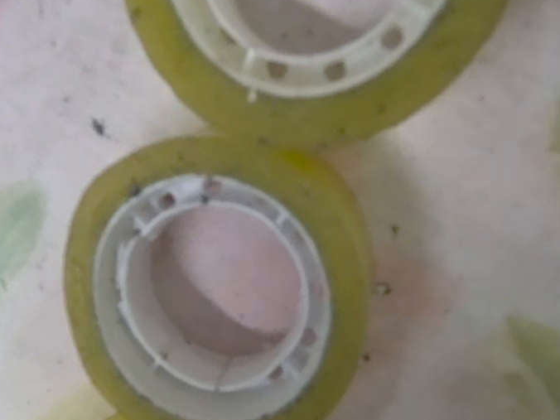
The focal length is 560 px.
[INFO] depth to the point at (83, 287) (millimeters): 81
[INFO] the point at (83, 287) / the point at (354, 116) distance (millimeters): 45
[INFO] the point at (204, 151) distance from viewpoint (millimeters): 74
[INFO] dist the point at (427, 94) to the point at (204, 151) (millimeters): 28
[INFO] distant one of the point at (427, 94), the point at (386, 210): point at (386, 210)
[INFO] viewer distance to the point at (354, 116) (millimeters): 70
